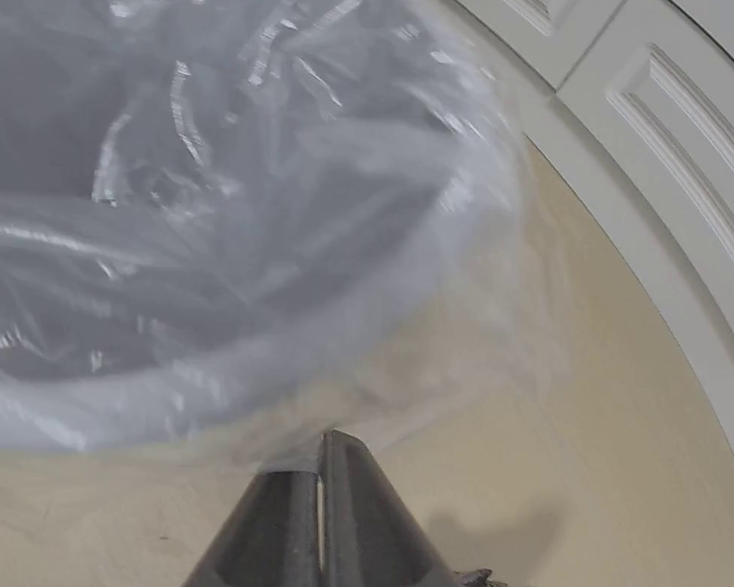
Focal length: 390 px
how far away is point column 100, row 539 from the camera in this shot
Roughly 20.3cm.
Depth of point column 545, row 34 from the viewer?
Roughly 41.5cm.
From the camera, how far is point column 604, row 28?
Roughly 35.6cm.
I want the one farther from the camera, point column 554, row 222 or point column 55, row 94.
Point column 554, row 222.
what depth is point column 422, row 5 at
Roughly 11.7cm.
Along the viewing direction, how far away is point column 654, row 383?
Roughly 41.6cm.
